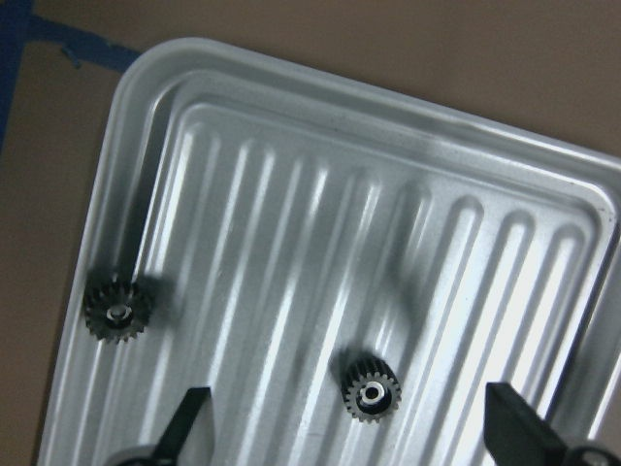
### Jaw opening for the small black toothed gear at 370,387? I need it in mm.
21 mm

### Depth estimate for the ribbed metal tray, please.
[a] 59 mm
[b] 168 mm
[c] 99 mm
[b] 168 mm

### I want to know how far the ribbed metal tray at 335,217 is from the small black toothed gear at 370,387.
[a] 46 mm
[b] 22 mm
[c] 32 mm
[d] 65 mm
[d] 65 mm

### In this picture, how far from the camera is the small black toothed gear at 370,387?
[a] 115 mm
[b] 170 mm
[b] 170 mm

